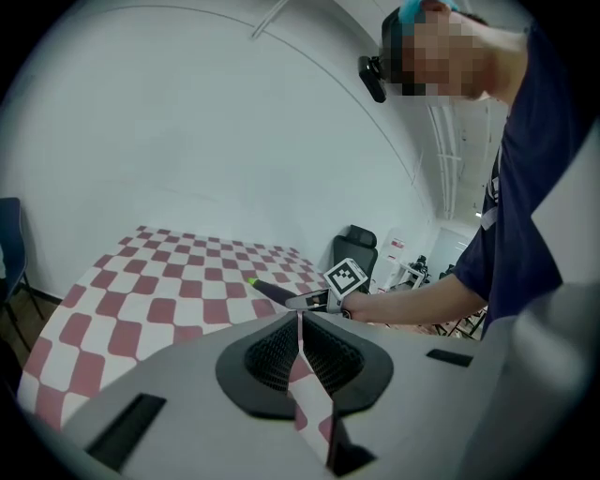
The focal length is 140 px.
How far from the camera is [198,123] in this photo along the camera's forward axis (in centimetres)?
44.4

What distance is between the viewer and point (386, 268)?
164.1cm

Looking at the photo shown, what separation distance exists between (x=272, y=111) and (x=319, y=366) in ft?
2.993

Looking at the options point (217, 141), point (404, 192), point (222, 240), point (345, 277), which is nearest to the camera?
point (345, 277)

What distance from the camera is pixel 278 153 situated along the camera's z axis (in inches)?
27.27

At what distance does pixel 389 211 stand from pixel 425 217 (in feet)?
4.130

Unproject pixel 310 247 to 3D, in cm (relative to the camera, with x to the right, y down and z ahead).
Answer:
(7.8, 6.1, 105.7)

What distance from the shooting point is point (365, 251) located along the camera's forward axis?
1.130m

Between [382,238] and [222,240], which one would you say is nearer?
[222,240]

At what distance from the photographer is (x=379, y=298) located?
0.915 ft

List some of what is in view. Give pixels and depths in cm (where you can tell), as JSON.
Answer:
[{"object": "eggplant", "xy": [272, 292], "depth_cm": 36.8}, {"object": "checked tabletop", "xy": [160, 281]}]

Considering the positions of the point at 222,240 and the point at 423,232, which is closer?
the point at 222,240

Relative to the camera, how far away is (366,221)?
1.217 meters

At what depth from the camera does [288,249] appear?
94.9cm

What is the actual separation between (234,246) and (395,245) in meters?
1.815

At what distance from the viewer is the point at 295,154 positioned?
0.732 metres

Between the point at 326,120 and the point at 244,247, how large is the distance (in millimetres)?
907

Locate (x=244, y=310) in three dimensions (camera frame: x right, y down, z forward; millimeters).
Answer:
(-160, 203, 364)
